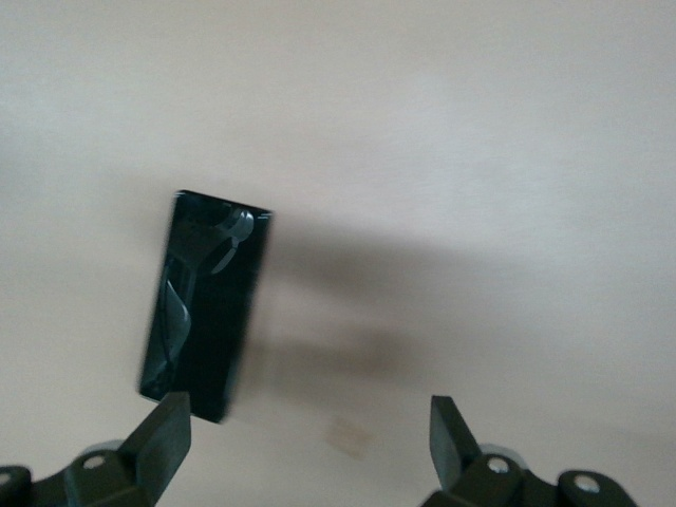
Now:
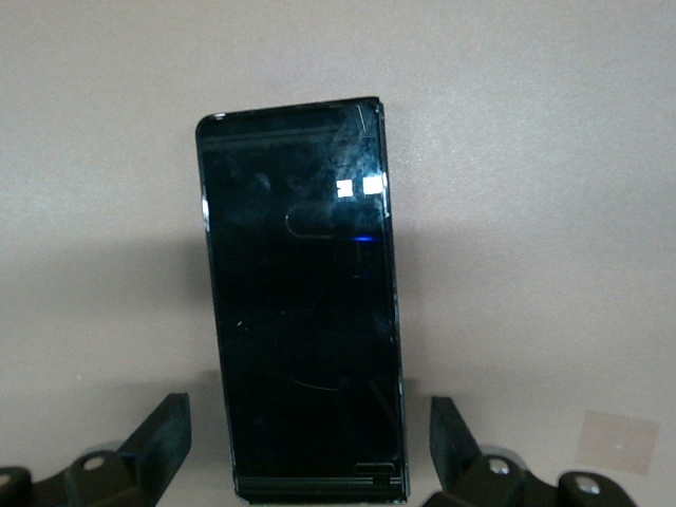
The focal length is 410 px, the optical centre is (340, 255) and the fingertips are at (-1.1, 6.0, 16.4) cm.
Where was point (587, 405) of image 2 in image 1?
[338, 413]
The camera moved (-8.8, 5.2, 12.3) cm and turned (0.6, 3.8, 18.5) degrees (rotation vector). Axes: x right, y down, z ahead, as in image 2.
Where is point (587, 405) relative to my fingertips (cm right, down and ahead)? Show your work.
In image 1: (338, 413)
Lens distortion: small
With the camera's turn undone = (338, 413) rotated by (-0.6, -3.8, -18.5) degrees = (362, 414)
Disparity in x = 362 − 587 = -225 px
Pixels from centre = 362 − 340 = 22 px
Depth = (focal length × move right − pixels from centre × move ahead) / disparity = (410 × (-8.8) − 22 × 12.3) / (-225) = (-3608 − 270.6) / (-225) = -3878.6 / (-225) = 17.2 cm
Right of the camera ≈ 10.5 cm
Down from the camera ≈ 6.4 cm
Offset = (right, down, depth) − fingertips = (10.5, 6.4, 17.2) − (-1.1, 6.0, 16.4) = (11.6, 0.4, 0.8) cm
Between the fingers? no
